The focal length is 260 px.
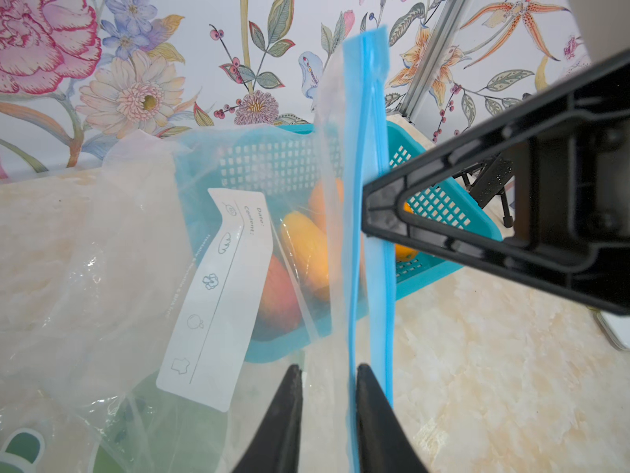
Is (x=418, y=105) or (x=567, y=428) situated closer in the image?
(x=567, y=428)

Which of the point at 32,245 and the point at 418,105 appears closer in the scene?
the point at 32,245

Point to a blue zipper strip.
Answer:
(356, 166)

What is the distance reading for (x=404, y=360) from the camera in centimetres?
31.9

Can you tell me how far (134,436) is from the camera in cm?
23.7

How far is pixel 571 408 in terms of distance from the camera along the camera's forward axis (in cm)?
32.6

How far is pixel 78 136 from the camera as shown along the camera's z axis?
384 mm

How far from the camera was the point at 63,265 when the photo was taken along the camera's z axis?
1.012ft

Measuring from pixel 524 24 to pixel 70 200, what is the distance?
2.739 ft

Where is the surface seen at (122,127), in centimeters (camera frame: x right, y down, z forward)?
(-28.3, -15.2, 40.5)

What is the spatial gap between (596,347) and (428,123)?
1.943ft

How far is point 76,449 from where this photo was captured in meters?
0.23

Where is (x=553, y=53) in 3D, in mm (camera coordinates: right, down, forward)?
(467, -334, 482)

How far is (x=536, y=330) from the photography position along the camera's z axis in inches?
15.20

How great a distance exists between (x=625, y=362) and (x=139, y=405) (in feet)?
2.13

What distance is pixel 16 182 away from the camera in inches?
14.00

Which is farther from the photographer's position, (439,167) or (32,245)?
(32,245)
